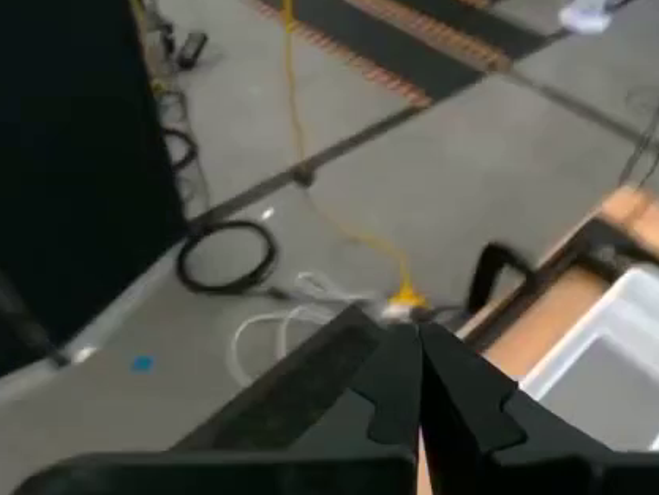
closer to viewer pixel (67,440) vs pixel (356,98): pixel (67,440)
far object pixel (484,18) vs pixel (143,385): pixel (484,18)
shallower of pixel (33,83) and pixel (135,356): pixel (33,83)
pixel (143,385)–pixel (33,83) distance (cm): 78
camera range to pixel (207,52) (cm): 255
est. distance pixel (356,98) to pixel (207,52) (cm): 83
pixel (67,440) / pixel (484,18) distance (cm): 263
